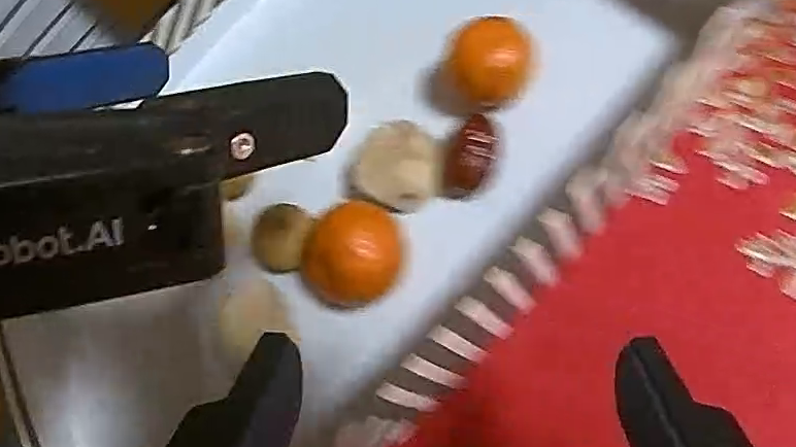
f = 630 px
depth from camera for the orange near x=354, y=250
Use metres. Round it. The camera is 0.20 metres from the orange near x=354, y=250.
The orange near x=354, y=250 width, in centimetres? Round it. Close to 3 centimetres.
